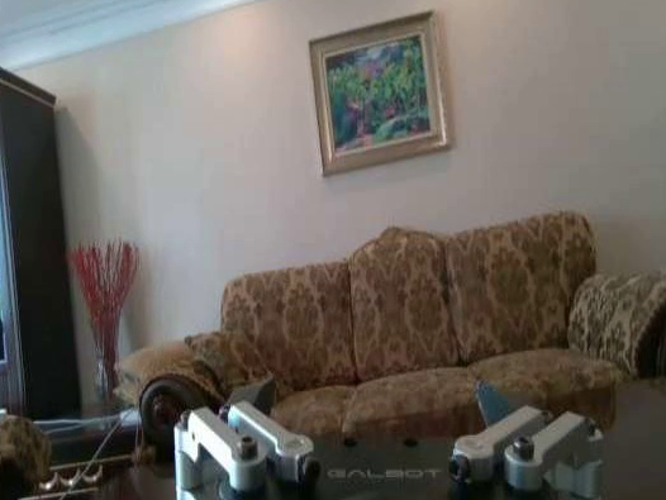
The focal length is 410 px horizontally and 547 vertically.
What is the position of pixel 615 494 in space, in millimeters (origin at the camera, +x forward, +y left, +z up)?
(597, -429, -278)

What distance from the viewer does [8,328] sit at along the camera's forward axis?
2430mm

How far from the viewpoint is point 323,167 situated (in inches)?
102.18

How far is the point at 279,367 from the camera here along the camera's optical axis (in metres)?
2.19

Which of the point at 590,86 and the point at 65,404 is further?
the point at 65,404

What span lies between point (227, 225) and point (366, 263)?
977 mm

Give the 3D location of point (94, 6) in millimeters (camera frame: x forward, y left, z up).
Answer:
(2869, 1624, 1243)

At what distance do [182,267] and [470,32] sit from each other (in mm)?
2133

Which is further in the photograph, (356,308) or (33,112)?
(33,112)

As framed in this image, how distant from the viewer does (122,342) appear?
2.77 metres

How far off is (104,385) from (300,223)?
140.5 centimetres

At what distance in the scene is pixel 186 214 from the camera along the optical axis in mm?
2741

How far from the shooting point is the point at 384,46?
2.56 meters

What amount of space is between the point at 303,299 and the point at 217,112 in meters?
1.16

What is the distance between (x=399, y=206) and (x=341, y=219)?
1.197 ft

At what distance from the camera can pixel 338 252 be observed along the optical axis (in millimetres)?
2566

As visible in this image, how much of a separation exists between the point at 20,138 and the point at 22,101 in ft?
0.61

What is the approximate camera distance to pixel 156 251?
2.76 metres

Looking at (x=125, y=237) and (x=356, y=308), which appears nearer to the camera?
(x=356, y=308)

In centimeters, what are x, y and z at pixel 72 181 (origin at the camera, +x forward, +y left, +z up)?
(288.7, 178.2, 35.2)

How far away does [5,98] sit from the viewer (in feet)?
8.31
